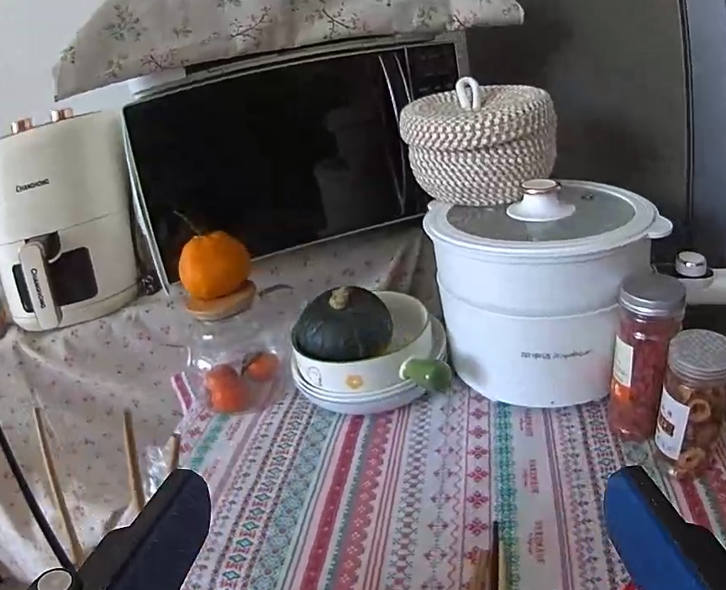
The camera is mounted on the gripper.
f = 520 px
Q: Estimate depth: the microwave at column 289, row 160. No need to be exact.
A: It's about 64 centimeters away.
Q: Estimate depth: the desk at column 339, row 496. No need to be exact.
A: It's about 43 centimeters away.
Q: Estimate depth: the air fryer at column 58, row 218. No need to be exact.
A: It's about 61 centimeters away.
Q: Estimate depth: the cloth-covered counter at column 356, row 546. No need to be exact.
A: It's about 37 centimeters away.
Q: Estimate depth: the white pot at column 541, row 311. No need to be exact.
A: It's about 42 centimeters away.
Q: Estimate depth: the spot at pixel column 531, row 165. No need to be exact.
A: It's about 48 centimeters away.
